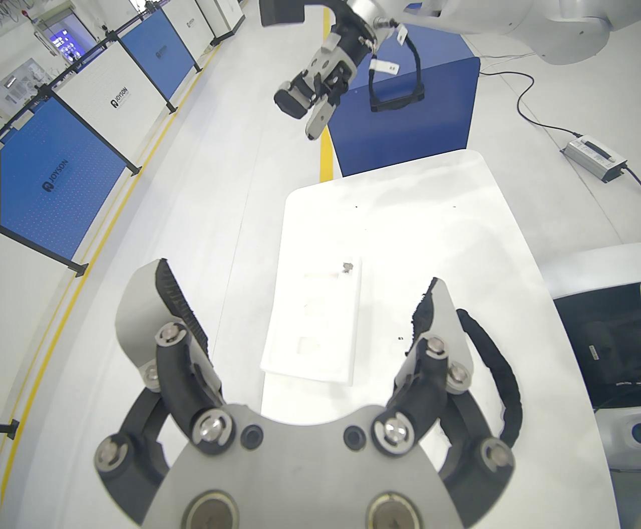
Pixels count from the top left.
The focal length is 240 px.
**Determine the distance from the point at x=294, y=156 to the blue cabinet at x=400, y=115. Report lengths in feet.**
About 4.7 feet apart.

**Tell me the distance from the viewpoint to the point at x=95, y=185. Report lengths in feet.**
The camera is 8.3 feet from the point at x=95, y=185.

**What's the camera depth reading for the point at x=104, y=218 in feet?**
Around 8.6 feet.

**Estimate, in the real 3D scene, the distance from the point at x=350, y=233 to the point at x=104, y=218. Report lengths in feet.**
It's about 10.4 feet.

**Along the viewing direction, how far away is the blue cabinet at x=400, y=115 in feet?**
2.2 feet.

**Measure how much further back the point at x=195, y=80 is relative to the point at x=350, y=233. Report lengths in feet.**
Looks like 11.4 feet.

